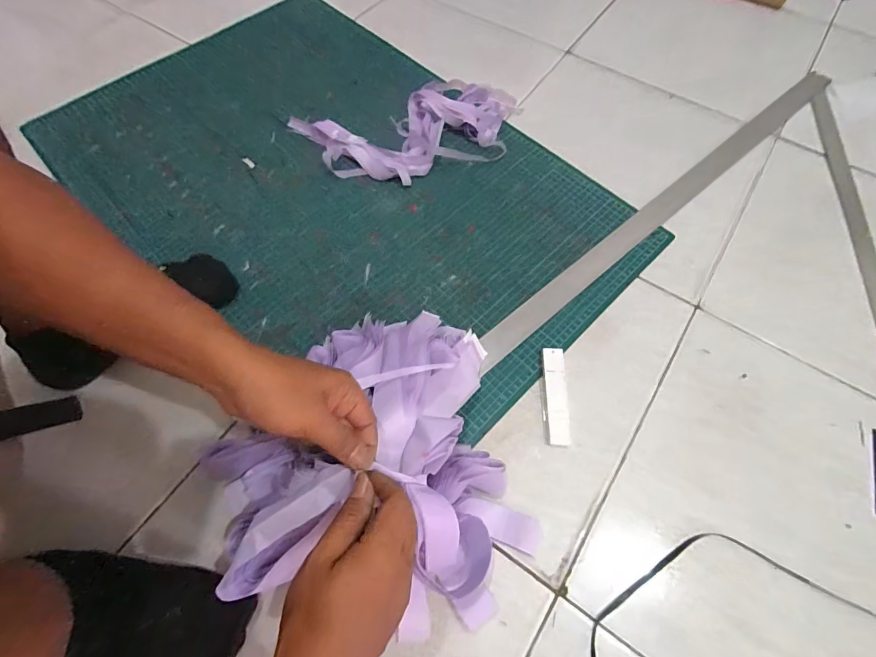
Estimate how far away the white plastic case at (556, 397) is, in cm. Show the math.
Edge pixels: (553, 348), (559, 446)
Physical size: about 12.0 cm
Size in the image = sqrt((559 - 553)^2 + (446 - 348)^2) = 98 px
Focal length: about 410 px
Depth = focal length * physical size / size in the image = 410 * 12.0 / 98 = 50.2 cm
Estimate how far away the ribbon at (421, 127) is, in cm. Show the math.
Edge pixels: (322, 158), (519, 109)
Physical size: about 33.7 cm
Size in the image = sqrt((519 - 322)^2 + (158 - 109)^2) = 203 px
Depth = focal length * physical size / size in the image = 410 * 33.7 / 203 = 68.1 cm
